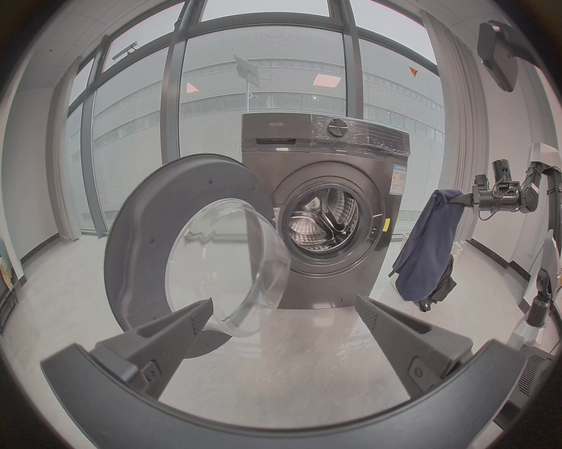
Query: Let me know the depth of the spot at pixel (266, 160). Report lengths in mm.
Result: 448 mm.
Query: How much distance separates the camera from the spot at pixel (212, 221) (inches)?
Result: 9.6 in.
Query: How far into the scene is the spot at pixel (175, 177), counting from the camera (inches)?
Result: 7.0 in.
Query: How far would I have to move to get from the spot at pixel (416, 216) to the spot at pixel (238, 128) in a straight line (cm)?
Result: 200.2 cm.
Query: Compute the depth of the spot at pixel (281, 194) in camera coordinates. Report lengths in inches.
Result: 19.5 in.
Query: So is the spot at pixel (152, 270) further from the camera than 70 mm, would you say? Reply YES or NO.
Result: YES.
